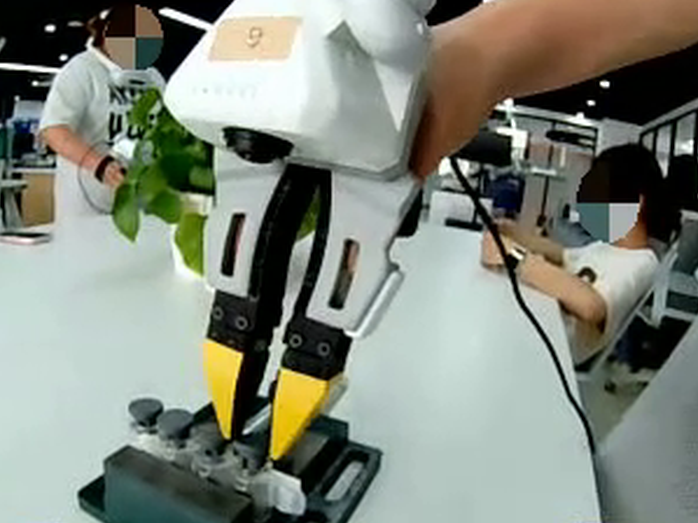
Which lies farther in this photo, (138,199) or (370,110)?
(138,199)

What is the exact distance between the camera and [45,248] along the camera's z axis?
87.7cm

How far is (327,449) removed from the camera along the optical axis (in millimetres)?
297

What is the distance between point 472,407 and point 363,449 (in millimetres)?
150

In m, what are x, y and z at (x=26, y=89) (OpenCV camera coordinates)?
(-3.932, -2.312, 4.991)

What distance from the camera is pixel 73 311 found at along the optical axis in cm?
54.7

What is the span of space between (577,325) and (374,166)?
944 millimetres

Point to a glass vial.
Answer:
(176,451)

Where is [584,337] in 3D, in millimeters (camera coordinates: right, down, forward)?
(507, 147, 965)

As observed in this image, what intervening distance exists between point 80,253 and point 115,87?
2.755 ft

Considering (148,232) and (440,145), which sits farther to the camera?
(148,232)

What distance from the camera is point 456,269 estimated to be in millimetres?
1091

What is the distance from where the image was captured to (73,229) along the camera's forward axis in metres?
1.098

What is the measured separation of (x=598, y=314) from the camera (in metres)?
0.907

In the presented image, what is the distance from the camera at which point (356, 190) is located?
7.27 inches

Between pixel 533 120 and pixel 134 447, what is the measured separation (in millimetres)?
6471

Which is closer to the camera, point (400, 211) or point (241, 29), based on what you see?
point (241, 29)

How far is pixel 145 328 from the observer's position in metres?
0.528
